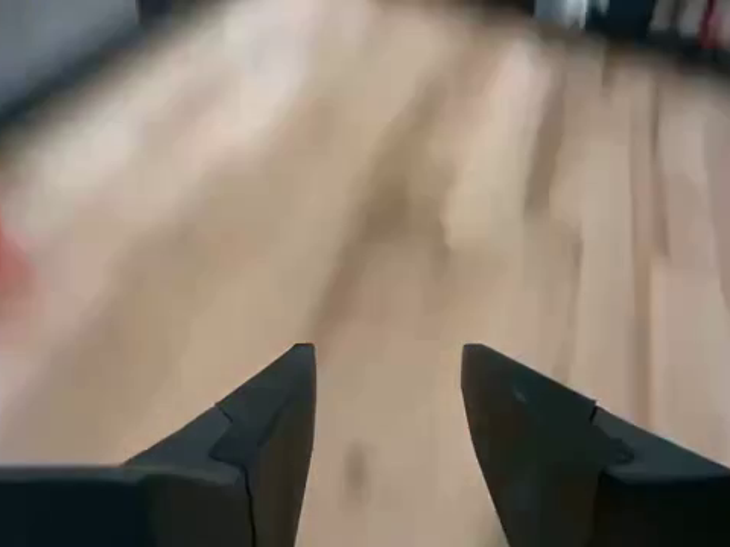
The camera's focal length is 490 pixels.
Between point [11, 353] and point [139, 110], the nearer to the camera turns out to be point [11, 353].
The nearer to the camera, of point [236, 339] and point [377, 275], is point [236, 339].
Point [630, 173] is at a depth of thirty-eight centimetres.
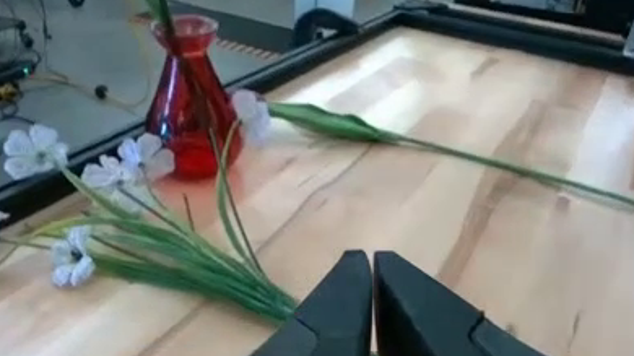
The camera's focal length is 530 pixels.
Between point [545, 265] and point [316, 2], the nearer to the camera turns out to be point [545, 265].
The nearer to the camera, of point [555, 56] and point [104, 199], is point [104, 199].
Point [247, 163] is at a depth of thirty-nine centimetres.
